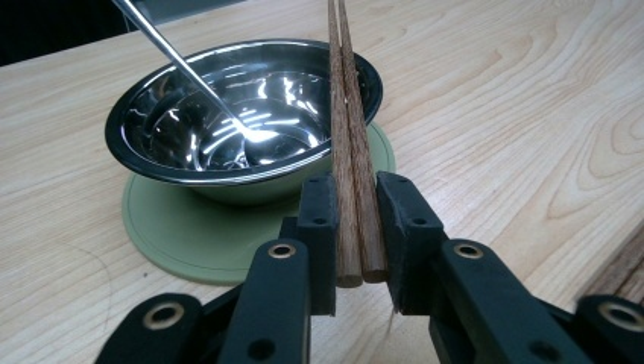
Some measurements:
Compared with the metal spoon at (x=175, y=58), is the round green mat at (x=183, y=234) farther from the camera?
no

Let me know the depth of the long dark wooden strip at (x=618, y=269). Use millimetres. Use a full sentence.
In camera coordinates, the long dark wooden strip at (x=618, y=269) has a depth of 140 millimetres.

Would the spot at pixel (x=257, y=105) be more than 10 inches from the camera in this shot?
no

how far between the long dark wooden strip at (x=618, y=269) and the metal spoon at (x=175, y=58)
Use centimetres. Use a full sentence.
The real-world distance between the long dark wooden strip at (x=618, y=269) and the metal spoon at (x=175, y=58) is approximately 25.0 centimetres.

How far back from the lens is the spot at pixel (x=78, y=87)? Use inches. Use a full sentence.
Seen from the camera, the spot at pixel (x=78, y=87) lies at a depth of 11.9 inches.

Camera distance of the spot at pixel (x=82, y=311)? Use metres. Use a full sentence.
The estimated depth of the spot at pixel (x=82, y=311) from the camera is 0.144 metres.

